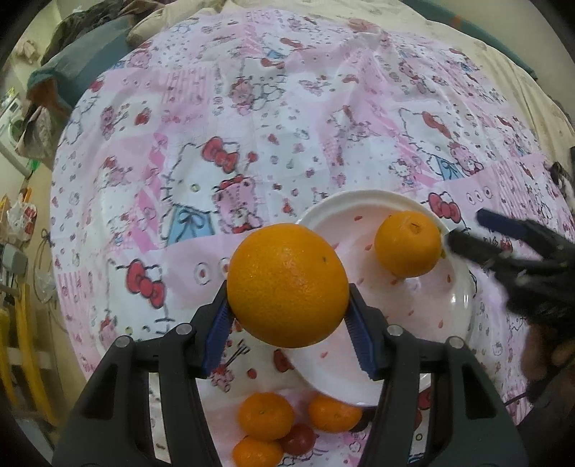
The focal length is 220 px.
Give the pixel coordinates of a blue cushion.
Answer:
[82, 72]

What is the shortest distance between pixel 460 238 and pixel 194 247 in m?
0.210

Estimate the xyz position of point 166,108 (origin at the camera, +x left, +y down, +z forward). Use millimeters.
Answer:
(178, -179, 252)

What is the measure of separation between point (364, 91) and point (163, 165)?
30.8 centimetres

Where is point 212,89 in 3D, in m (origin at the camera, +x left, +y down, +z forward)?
(0.120, -0.224, 0.285)

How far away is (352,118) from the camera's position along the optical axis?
0.838 ft

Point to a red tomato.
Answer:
(298,438)

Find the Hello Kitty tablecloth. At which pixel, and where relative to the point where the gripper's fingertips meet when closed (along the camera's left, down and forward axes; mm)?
(251, 126), offset (45, -161, 115)

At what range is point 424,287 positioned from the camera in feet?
0.618

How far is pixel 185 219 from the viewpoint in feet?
0.638

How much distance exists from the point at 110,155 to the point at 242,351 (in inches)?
11.29

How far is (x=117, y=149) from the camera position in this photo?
216 millimetres

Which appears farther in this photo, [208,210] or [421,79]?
[421,79]

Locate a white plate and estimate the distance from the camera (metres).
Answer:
(456, 323), 0.153 metres

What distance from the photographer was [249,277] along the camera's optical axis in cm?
8.7

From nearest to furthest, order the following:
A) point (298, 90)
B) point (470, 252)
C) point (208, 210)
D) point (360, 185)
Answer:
1. point (470, 252)
2. point (208, 210)
3. point (360, 185)
4. point (298, 90)

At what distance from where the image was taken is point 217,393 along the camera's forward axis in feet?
0.472

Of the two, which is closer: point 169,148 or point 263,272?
point 263,272

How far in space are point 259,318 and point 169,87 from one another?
1.194 feet

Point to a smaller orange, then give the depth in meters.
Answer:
(408, 244), 0.159 meters

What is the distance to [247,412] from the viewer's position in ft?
0.409

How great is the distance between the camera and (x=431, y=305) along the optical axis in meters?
0.179
